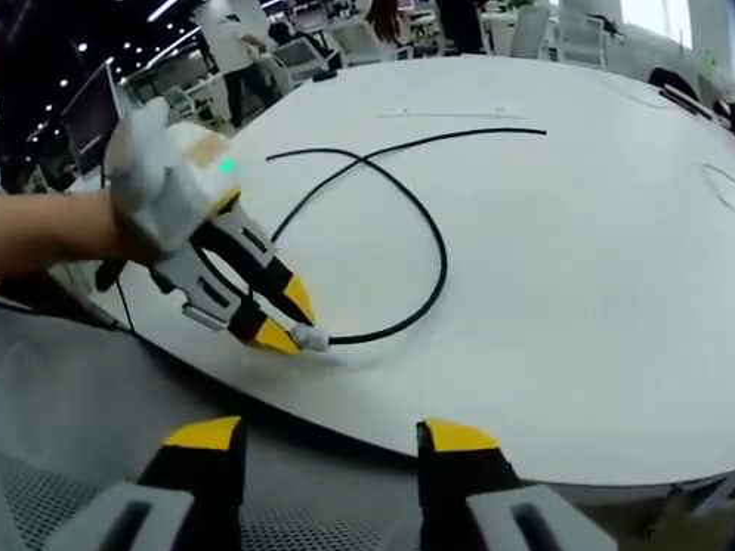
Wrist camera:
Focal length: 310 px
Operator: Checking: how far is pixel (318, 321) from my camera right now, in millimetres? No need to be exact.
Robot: 296
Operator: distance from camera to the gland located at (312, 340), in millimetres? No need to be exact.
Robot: 236
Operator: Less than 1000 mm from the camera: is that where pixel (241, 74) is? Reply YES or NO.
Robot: NO.
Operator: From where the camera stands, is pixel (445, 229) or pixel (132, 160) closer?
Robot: pixel (132, 160)
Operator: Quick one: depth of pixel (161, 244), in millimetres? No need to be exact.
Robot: 137
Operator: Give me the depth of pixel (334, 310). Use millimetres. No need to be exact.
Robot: 300
